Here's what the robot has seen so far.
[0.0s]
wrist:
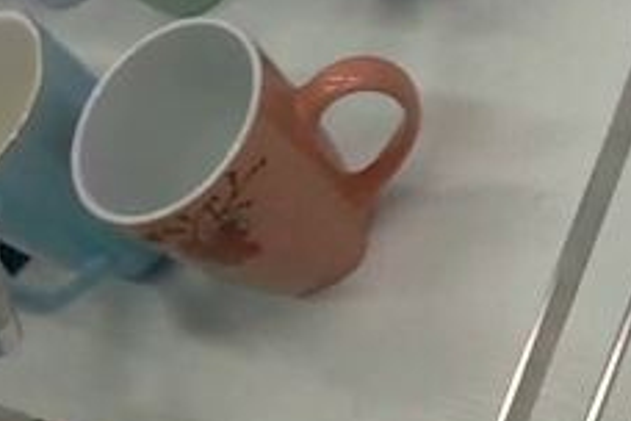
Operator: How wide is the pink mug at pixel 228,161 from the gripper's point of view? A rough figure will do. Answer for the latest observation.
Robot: 74 millimeters.
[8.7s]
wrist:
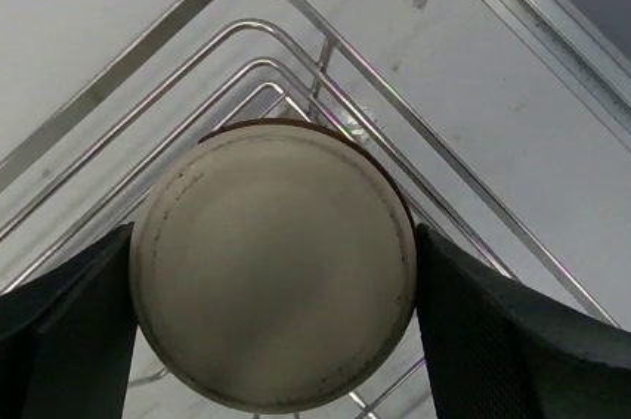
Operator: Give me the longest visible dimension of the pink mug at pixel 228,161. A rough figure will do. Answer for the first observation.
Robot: 112 millimeters.
